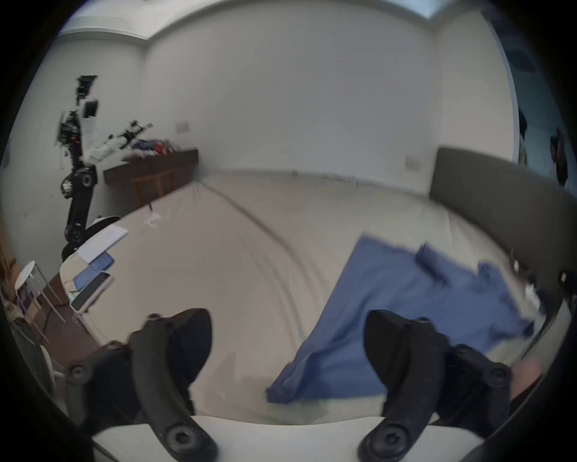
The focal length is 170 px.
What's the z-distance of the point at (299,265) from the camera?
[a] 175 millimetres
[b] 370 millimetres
b
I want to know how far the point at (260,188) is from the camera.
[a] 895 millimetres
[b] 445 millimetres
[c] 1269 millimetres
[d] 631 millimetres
a
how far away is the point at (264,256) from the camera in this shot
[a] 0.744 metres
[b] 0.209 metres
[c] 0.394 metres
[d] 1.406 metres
c
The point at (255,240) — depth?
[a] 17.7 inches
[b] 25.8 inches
a
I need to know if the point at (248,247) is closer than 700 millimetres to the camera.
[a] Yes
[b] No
a
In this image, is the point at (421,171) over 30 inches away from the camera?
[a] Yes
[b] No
a
